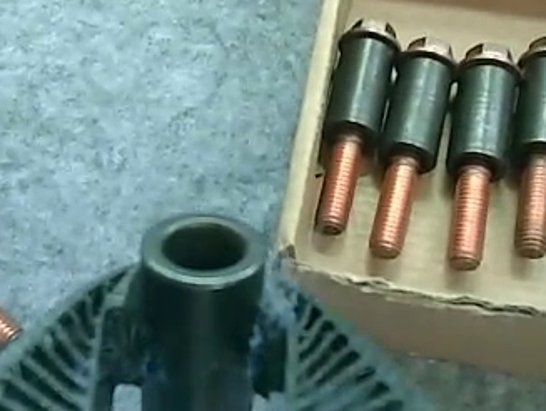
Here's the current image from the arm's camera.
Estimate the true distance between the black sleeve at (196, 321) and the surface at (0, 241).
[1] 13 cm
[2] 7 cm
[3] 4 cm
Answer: 1
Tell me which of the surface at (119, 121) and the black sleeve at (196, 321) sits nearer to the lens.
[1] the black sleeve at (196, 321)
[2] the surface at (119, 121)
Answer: 1
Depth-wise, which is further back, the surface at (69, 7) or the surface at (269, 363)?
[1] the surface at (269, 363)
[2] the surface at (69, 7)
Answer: 2
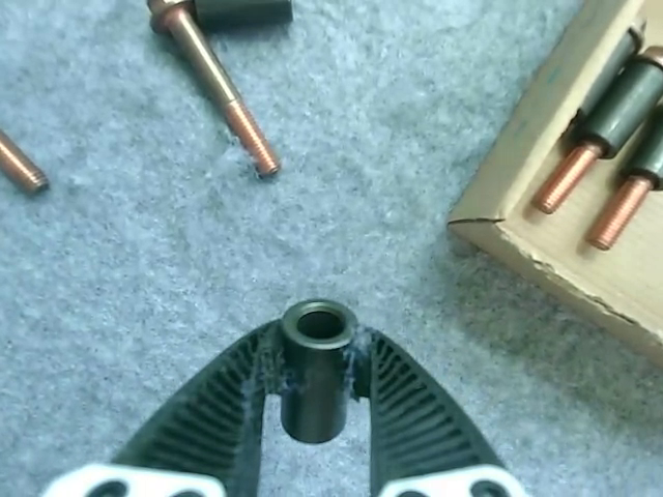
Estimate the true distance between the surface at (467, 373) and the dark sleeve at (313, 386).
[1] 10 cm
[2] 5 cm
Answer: 1
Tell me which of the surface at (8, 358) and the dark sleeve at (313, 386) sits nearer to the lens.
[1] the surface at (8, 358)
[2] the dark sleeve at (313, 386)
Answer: 2
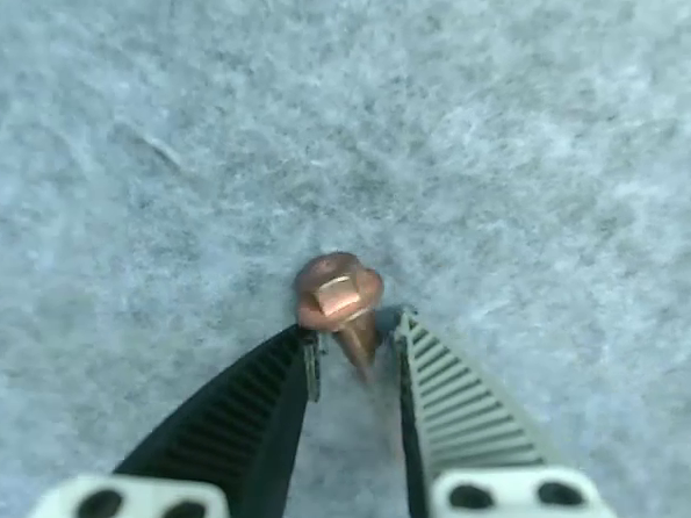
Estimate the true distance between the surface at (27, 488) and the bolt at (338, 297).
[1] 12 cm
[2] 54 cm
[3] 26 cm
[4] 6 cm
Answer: 1
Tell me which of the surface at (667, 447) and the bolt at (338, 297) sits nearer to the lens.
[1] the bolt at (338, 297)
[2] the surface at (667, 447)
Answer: 1
